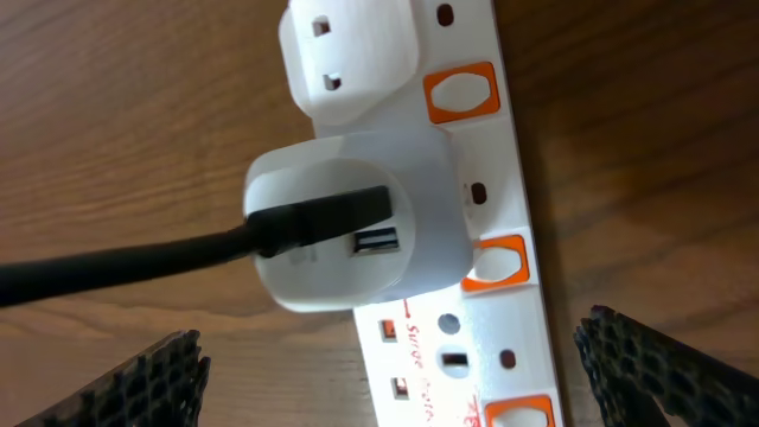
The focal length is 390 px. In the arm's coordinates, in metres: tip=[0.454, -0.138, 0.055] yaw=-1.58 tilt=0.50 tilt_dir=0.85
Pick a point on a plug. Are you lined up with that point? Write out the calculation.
Plug: pixel (349, 39)
Going straight down, the gripper lands at: (418, 303)
Gap right in the image ≈ -0.022 m
Gap up in the image ≈ 0.086 m
Image right, in the arm's axes = (cos(yaw), sin(yaw)) = (cos(-1.58), sin(-1.58)) = (-0.009, -1.000)
Image up, in the arm's axes = (-sin(yaw), cos(yaw)) = (1.000, -0.009)
Move = gap right × image right + gap up × image up = -0.022 × (-0.009, -1.000) + 0.086 × (1.000, -0.009) = (0.086, 0.021) m
New position = tip + move = (0.454, -0.138) + (0.086, 0.021) = (0.540, -0.117) m
Distance to move = √(0.086² + 0.021²) = 0.089 m
Lined up (within 0.02 m)? 0.089 ≥ 0.02, so no
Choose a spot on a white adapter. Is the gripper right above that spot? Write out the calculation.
White adapter: pixel (388, 262)
Going straight down, the gripper lands at: (418, 303)
Gap right in the image ≈ 0.002 m
Gap up in the image ≈ 0.022 m
Image right, in the arm's axes = (cos(yaw), sin(yaw)) = (cos(-1.58), sin(-1.58)) = (-0.009, -1.000)
Image up, in the arm's axes = (-sin(yaw), cos(yaw)) = (1.000, -0.009)
Move = gap right × image right + gap up × image up = 0.002 × (-0.009, -1.000) + 0.022 × (1.000, -0.009) = (0.022, -0.002) m
New position = tip + move = (0.454, -0.138) + (0.022, -0.002) = (0.476, -0.140) m
Distance to move = √(0.022² + (-0.002)²) = 0.022 m
Lined up (within 0.02 m)? 0.022 ≥ 0.02, so no
